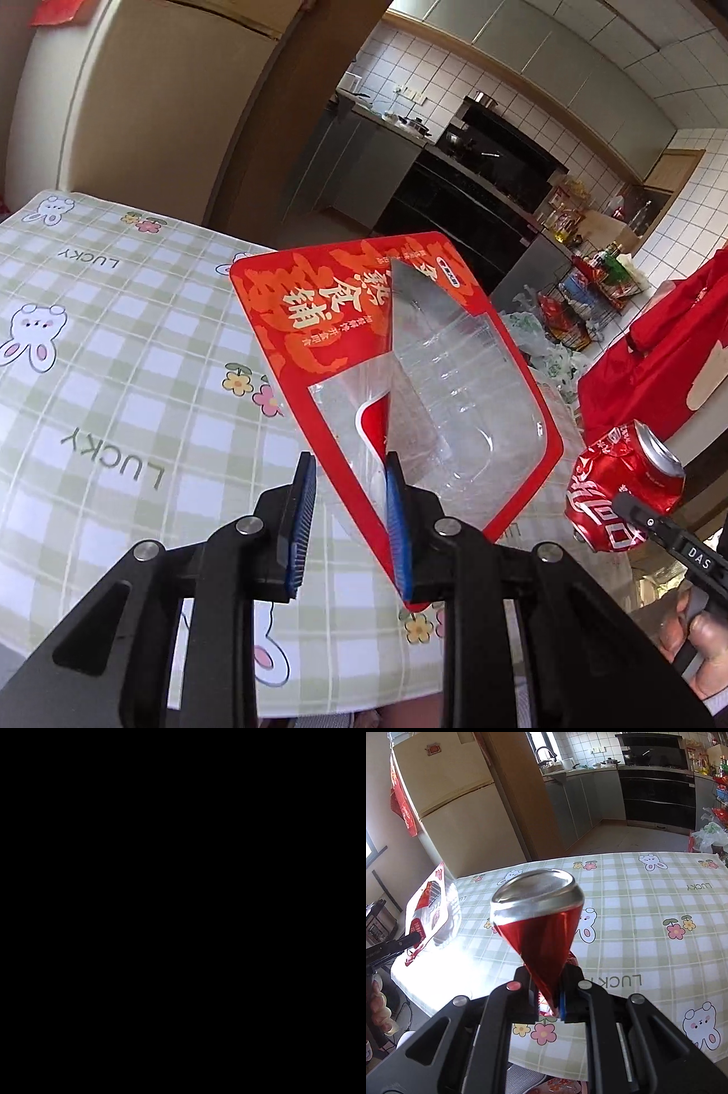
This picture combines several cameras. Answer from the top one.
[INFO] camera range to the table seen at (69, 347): 23.9 centimeters
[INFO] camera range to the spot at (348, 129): 144.2 centimeters
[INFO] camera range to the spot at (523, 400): 16.7 centimeters
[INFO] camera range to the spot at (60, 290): 26.7 centimeters
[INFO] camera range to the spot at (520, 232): 192.4 centimeters
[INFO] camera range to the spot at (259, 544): 7.2 centimeters
